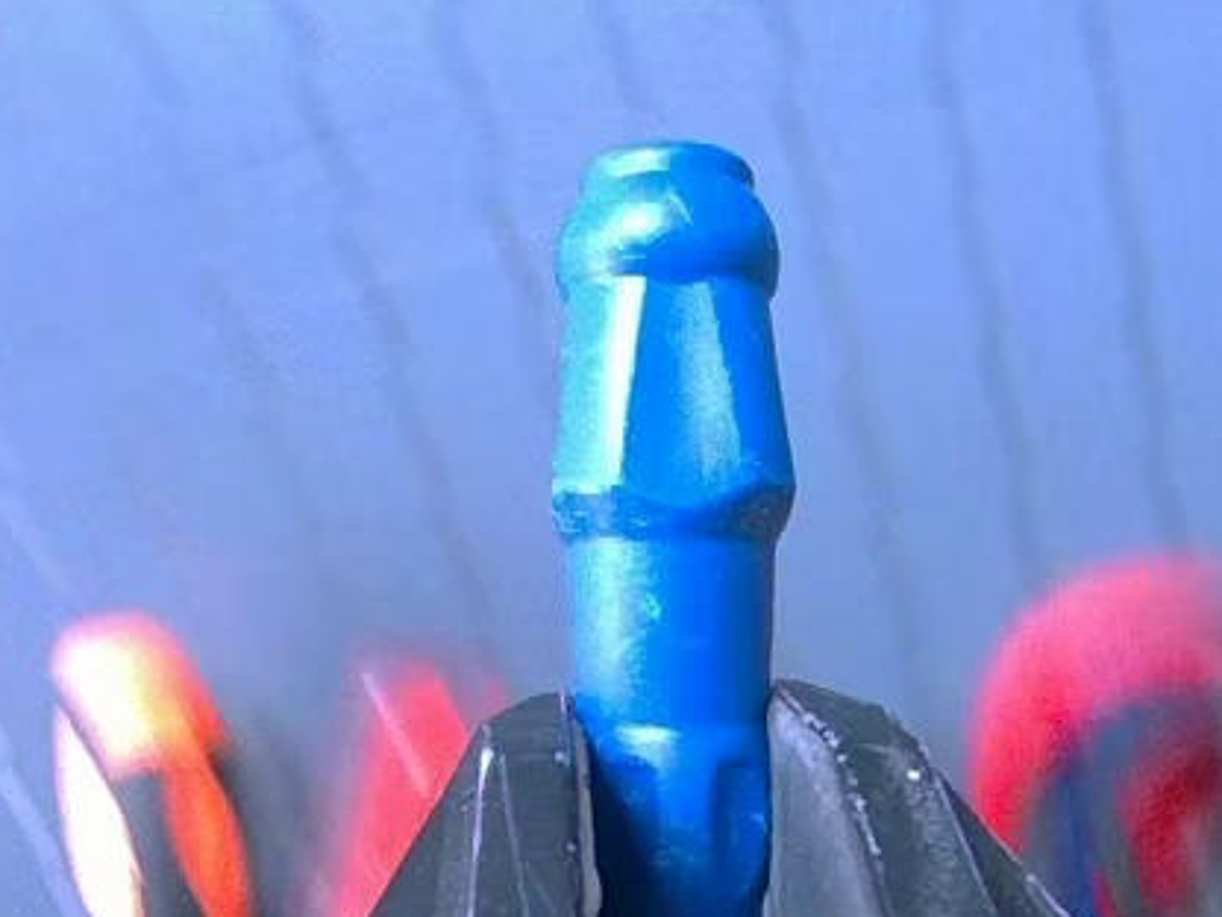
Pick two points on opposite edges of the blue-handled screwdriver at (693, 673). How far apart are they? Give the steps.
True span ≈ 1.6 cm
Endpoints: (574, 673), (768, 673)
Apparent span = 768 − 574 = 194 px
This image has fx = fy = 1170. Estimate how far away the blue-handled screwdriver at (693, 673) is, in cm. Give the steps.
Distance from the camera = focal length × true span ÷ apparent span = 1170 × 1.6 ÷ 194 = 9.6 cm
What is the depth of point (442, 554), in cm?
24.5
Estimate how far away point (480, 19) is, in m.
0.215
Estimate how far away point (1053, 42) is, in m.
0.220
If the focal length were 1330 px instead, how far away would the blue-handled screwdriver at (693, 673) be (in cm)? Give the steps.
Distance from the camera = focal length × true span ÷ apparent span = 1330 × 1.6 ÷ 194 = 11.0 cm
